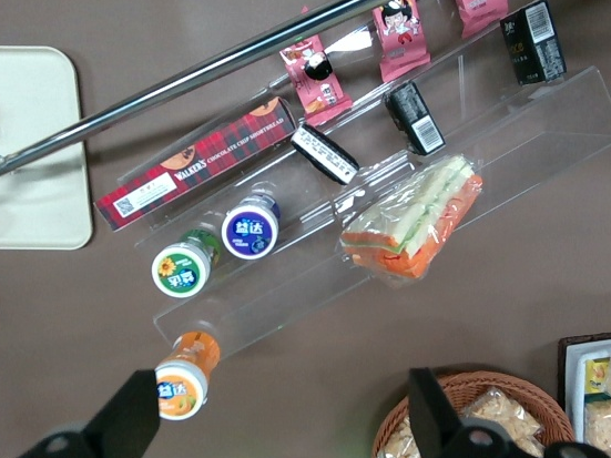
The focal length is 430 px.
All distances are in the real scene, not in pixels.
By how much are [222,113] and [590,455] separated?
1.767 feet

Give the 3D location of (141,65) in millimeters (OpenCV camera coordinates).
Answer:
(-211, -210, 549)

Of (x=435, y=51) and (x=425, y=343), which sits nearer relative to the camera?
(x=435, y=51)

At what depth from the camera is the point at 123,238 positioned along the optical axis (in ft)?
1.977

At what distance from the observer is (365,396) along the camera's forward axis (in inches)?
25.74

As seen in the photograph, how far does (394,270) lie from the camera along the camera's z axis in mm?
361

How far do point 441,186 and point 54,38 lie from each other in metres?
0.512

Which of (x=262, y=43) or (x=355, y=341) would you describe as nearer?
(x=262, y=43)

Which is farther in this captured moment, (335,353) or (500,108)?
(335,353)

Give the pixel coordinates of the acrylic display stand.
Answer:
(532, 143)

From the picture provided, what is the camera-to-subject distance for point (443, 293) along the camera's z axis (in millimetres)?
613

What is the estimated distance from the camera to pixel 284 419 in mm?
666

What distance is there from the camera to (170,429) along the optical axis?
0.675m

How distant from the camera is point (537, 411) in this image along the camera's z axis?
60.9 centimetres

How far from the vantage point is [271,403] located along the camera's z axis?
660 mm

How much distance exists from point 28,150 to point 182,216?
17.4 centimetres

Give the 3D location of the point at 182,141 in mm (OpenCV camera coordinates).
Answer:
(-159, -113, 553)

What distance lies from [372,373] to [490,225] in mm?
278
